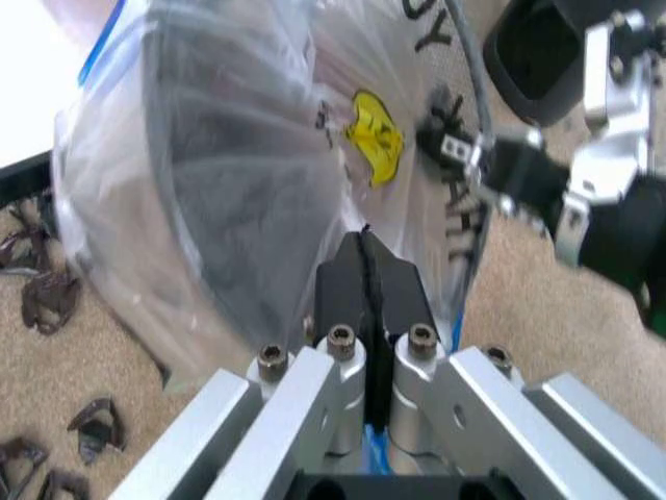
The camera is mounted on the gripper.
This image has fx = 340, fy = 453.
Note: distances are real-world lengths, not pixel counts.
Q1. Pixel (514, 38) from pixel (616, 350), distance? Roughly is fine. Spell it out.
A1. Five hundred twenty-seven millimetres.

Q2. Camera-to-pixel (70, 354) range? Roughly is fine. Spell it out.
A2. Four hundred forty-one millimetres.

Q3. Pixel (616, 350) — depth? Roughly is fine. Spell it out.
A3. Six hundred forty-seven millimetres.

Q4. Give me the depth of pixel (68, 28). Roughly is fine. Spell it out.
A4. Three hundred twenty-nine millimetres.

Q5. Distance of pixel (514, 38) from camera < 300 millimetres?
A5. No.

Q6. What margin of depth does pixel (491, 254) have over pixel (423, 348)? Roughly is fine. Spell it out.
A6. Five hundred sixty-seven millimetres.

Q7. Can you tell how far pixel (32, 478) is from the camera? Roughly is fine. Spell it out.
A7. Three hundred ninety-five millimetres.

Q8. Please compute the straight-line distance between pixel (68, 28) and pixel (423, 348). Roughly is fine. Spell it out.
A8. Four hundred sixteen millimetres.

